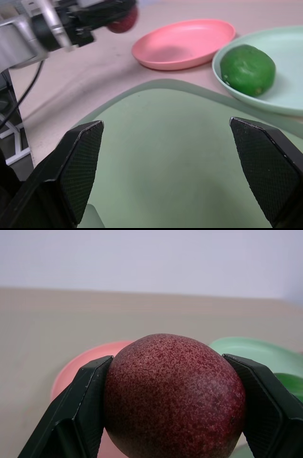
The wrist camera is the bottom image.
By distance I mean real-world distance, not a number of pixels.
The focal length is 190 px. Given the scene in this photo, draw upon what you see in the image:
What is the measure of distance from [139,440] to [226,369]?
43 mm

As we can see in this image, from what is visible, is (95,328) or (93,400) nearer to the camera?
(93,400)

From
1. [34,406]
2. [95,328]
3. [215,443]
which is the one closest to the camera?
[215,443]

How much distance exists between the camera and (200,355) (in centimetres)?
7.6

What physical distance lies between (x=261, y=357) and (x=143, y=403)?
13.72 inches

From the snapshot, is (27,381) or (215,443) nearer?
(215,443)

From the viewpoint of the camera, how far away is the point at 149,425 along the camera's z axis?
0.208ft

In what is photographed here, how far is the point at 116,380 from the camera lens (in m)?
0.075

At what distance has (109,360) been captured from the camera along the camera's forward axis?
93 millimetres

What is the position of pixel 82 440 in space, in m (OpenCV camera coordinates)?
(-0.022, 0.031, 0.061)

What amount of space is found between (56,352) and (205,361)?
275 millimetres

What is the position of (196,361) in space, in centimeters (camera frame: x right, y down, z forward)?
(1.7, 0.6, 7.2)

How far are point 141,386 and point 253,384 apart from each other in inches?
1.67

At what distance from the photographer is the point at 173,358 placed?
0.237 feet

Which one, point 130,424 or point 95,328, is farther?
point 95,328

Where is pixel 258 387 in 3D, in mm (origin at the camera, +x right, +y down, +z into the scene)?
(39, 15, 67)

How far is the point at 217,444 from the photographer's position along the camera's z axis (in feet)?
0.204

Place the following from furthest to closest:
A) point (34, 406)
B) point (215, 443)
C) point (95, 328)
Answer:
1. point (95, 328)
2. point (34, 406)
3. point (215, 443)

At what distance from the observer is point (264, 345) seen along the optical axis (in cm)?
36.8

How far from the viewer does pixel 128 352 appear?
0.271 feet

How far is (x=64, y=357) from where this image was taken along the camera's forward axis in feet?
0.924

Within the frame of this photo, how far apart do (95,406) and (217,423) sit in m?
0.045

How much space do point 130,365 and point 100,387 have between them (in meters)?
0.016
